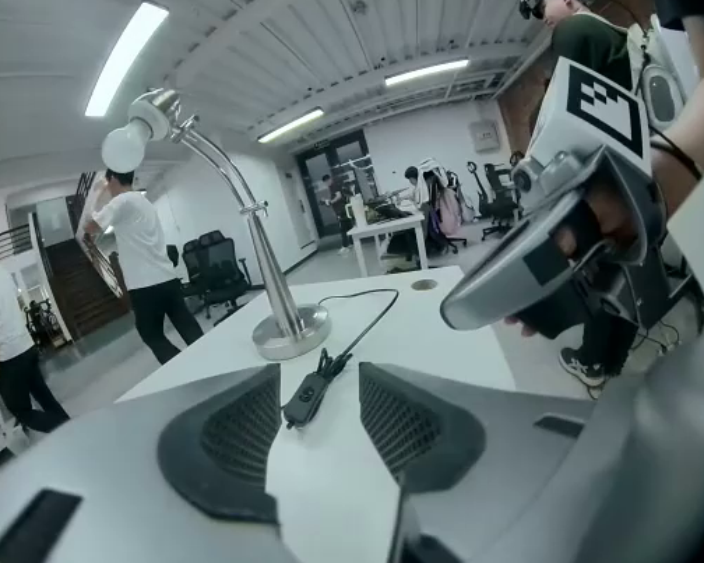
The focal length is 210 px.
[request] Would you say the spot at pixel <407, 240> or the spot at pixel <390, 411> is farther from the camera?
[reply] The spot at pixel <407, 240>.
[request] Estimate the real-world distance between the spot at pixel <407, 240> and the spot at pixel <246, 384>.
[reply] 212.7cm.
[request] Work out how far the spot at pixel <246, 384> is from the camera's viewpoint.
[reply] 8.4cm.
[request] Give the 3D distance separating the spot at pixel <390, 411> and the spot at pixel <457, 316>.
[reply] 6.5cm.
[request] How far does the spot at pixel <415, 292> lie from the point of view of this shot?
[reply] 43.9cm.
[request] How far does the camera sit from the spot at pixel <284, 302>?
[reply] 35.3cm.
[request] Along the viewing direction, how far away is the spot at pixel <457, 316>?
[reply] 12.1cm.
[request] What distance is there between the spot at pixel <415, 292> and the spot at pixel <405, 94>?
[reply] 421.9cm.
